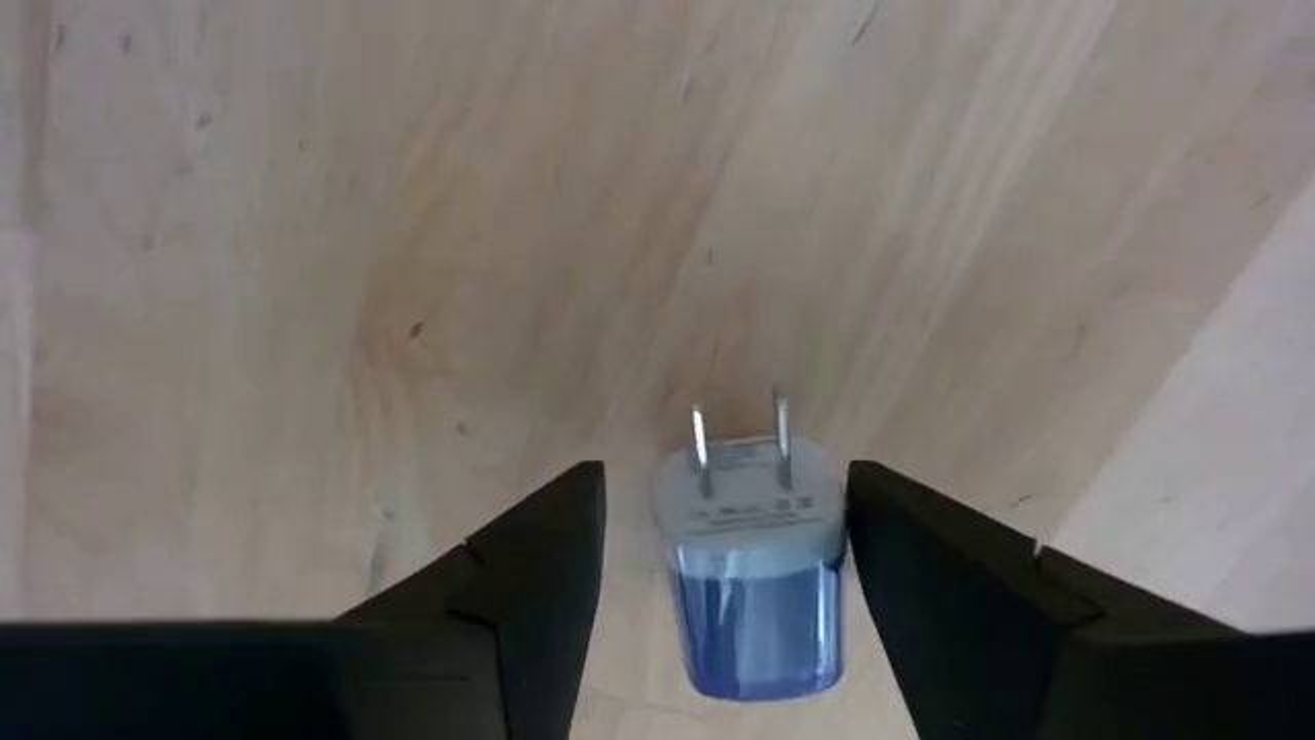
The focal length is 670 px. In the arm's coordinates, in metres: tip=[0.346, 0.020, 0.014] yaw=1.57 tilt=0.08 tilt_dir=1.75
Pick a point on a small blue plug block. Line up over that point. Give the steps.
Small blue plug block: pixel (757, 566)
Spot straight below the gripper: (724, 490)
Error right in the picture ≈ 0.003 m
Error up in the picture ≈ -0.006 m
Picture right, in the arm's axes = (cos(yaw), sin(yaw)) = (cos(1.57), sin(1.57)) = (0.001, 1.000)
Picture up, in the arm's axes = (-sin(yaw), cos(yaw)) = (-1.000, 0.001)
Move = error right · picture right + error up · picture up = 0.003 · (0.001, 1.000) + (-0.006) · (-1.000, 0.001) = (0.006, 0.003) m
Goal = tip + move = (0.346, 0.020) + (0.006, 0.003) = (0.352, 0.023) m
Distance to move = √(0.006² + 0.003²) = 0.007 m
Lined up to begin with (within 0.02 m)? 0.007 < 0.02, so yes
